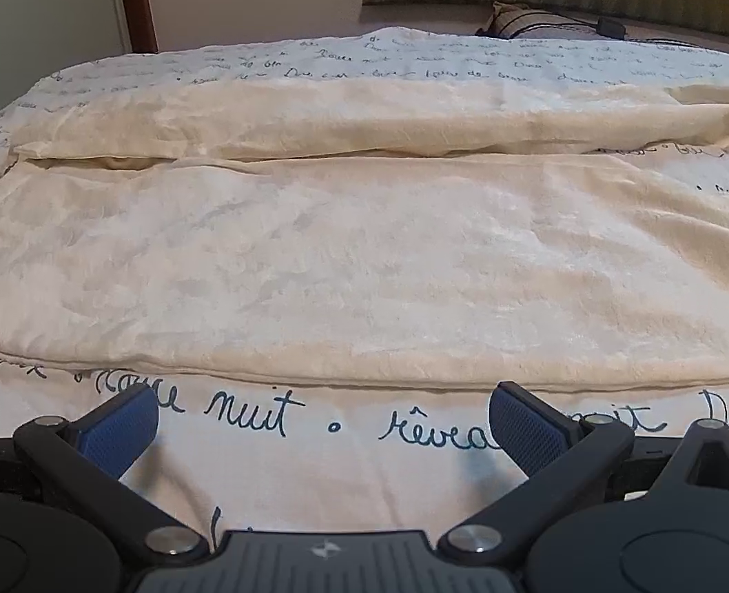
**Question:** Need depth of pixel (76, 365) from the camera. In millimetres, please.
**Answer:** Roughly 208 mm from the viewpoint.

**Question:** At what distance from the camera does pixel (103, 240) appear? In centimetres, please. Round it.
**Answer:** Roughly 29 cm.

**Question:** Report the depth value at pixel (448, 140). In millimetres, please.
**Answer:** It's roughly 352 mm from the lens.

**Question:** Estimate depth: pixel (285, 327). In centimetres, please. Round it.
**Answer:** That's 23 cm.

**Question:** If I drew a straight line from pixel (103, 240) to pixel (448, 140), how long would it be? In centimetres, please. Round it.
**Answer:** I get 24 cm.

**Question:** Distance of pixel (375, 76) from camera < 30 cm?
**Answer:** Nope.

